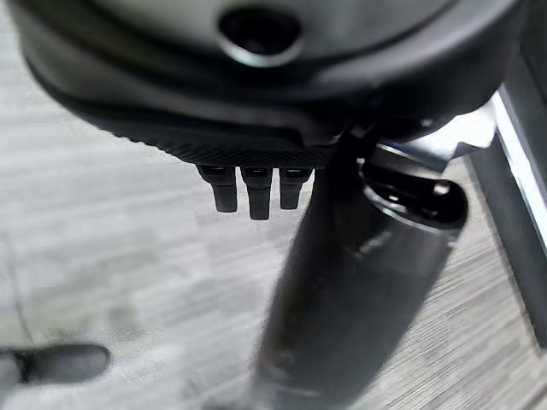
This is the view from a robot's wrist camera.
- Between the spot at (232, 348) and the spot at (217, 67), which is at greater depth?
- Probably the spot at (232, 348).
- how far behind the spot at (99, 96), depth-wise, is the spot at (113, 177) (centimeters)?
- 52.1 cm.
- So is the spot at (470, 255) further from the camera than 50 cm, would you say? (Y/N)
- Y
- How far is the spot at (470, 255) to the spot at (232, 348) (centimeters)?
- Somewhere around 87.3 cm.
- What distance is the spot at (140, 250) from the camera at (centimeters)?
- Its depth is about 56.1 cm.
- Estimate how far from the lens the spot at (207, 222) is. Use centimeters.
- About 63.5 cm from the camera.
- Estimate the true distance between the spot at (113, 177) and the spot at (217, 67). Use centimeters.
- My estimate is 64.6 cm.
